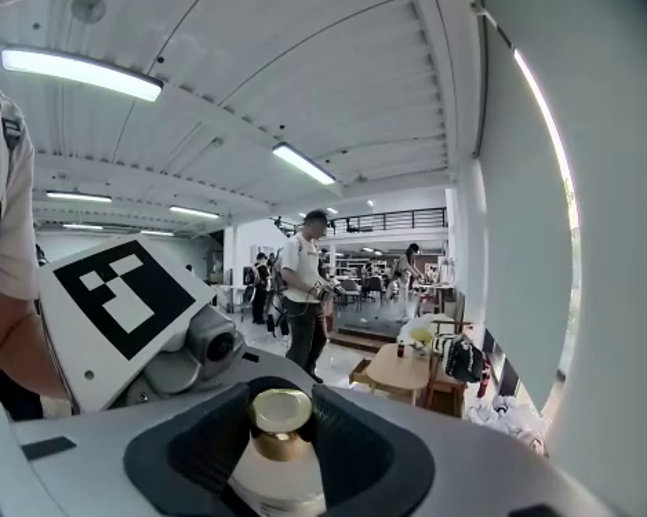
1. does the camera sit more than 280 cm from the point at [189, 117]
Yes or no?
No
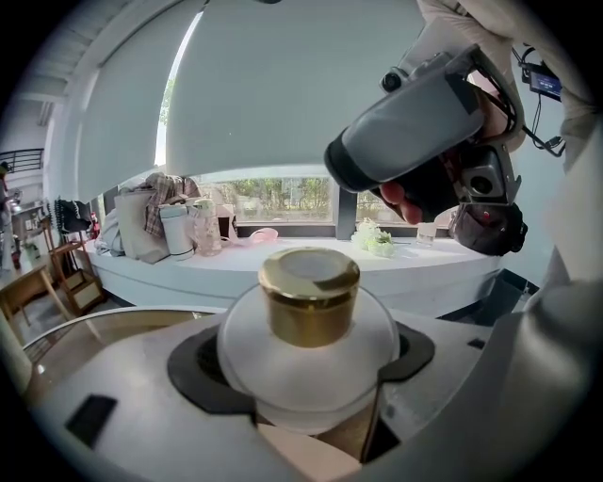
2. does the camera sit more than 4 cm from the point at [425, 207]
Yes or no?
Yes
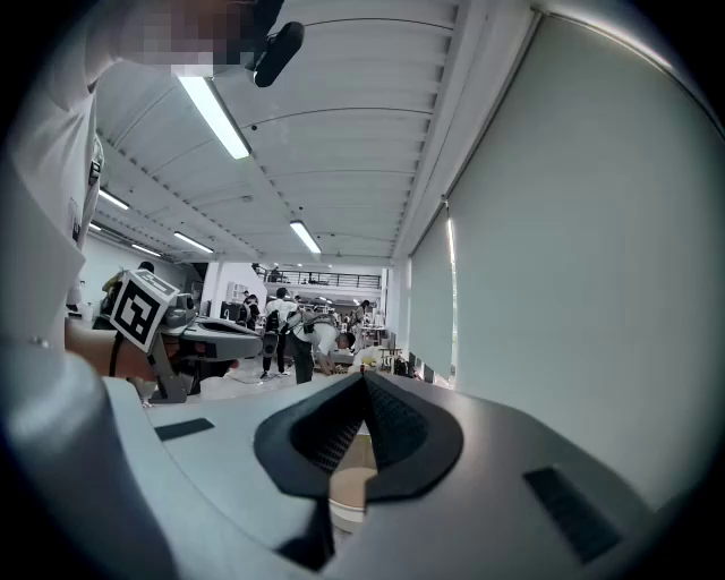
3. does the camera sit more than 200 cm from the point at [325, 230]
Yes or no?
Yes
